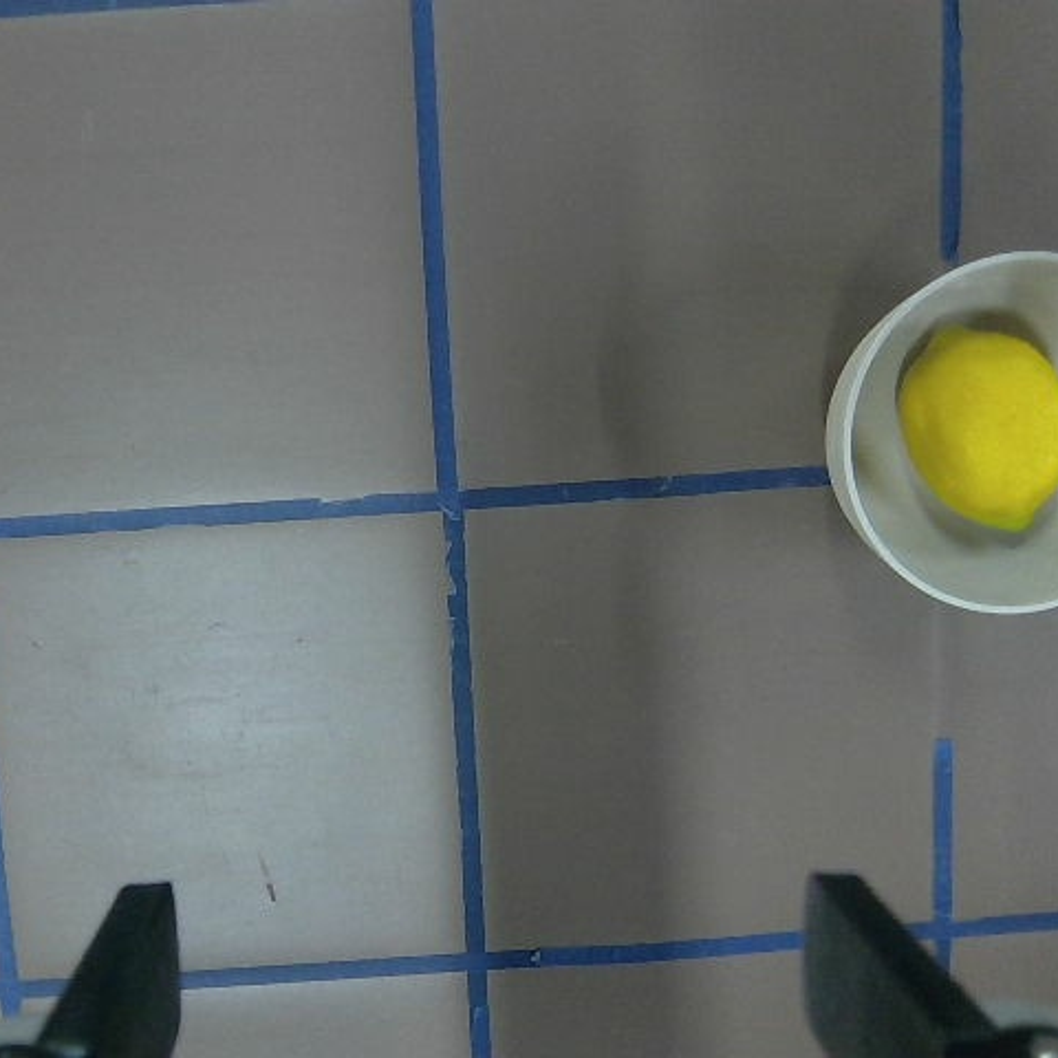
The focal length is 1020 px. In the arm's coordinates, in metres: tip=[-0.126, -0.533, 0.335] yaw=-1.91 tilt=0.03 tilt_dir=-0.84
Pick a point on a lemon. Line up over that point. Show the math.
Lemon: pixel (984, 406)
Where the gripper would land: (425, 593)
Offset right in the picture ≈ 0.241 m
Offset up in the picture ≈ 0.084 m
Picture right, in the arm's axes = (cos(yaw), sin(yaw)) = (cos(-1.91), sin(-1.91)) = (-0.333, -0.943)
Picture up, in the arm's axes = (-sin(yaw), cos(yaw)) = (0.943, -0.333)
Move = offset right × picture right + offset up × picture up = 0.241 × (-0.333, -0.943) + 0.084 × (0.943, -0.333) = (-0.001, -0.255) m
New position = tip + move = (-0.126, -0.533) + (-0.001, -0.255) = (-0.127, -0.788) m
Distance to move = √((-0.001)² + (-0.255)²) = 0.255 m
Lined up before the move (within 0.02 m)? 0.255 ≥ 0.02, so no
